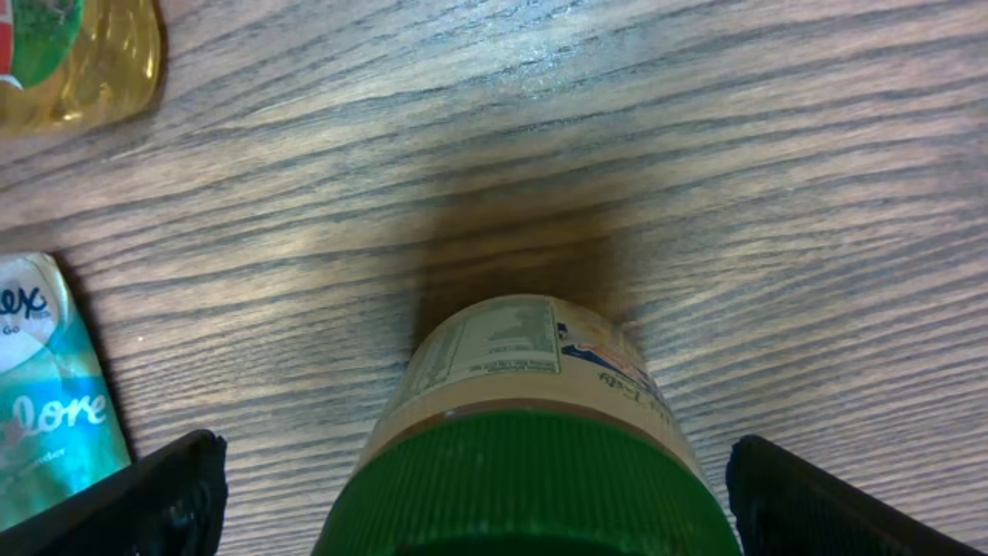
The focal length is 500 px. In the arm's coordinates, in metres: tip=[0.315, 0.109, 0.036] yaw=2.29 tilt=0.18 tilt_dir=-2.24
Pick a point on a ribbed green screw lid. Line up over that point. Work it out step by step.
Ribbed green screw lid: at (519, 481)
Spot straight below the gripper: (495, 364)
Gap right in the image ~ 0.005 m
Gap up in the image ~ 0.017 m (measured in the arm's xy plane; from this camera angle, the point appears below the landing spot)
Image right, in the arm's axes = (cos(yaw), sin(yaw)) = (cos(2.29), sin(2.29)) = (-0.659, 0.752)
Image up, in the arm's axes = (-sin(yaw), cos(yaw)) = (-0.752, -0.659)
Move = gap right * image right + gap up * image up = 0.005 * (-0.659, 0.752) + 0.017 * (-0.752, -0.659) = (-0.016, -0.007) m
New position = tip + move = (0.315, 0.109) + (-0.016, -0.007) = (0.299, 0.102) m
Distance to move = sqrt((-0.016)**2 + (-0.007)**2) = 0.017 m
Lined up before the move (within 0.02 m)? 0.017 < 0.02, so yes
